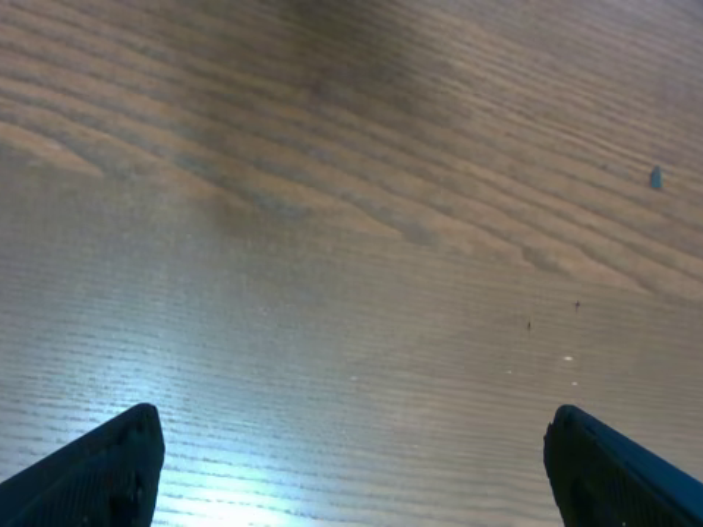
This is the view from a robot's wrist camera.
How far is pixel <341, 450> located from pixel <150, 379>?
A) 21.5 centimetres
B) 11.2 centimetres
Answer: B
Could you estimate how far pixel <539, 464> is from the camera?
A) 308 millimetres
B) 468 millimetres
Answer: A
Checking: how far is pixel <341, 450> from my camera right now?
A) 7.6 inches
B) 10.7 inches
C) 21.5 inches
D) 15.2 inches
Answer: B
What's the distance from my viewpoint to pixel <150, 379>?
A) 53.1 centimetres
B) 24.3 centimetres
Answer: B
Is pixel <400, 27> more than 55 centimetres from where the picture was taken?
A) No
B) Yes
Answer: A
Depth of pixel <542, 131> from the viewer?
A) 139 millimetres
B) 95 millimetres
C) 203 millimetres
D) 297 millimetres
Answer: D
